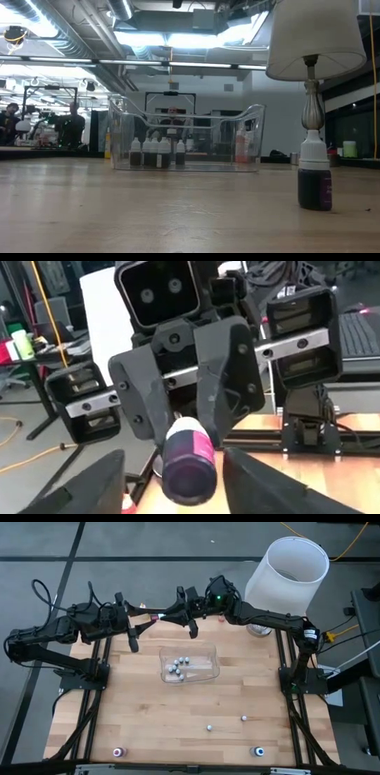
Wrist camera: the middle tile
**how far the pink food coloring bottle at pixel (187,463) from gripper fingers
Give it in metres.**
0.010 m

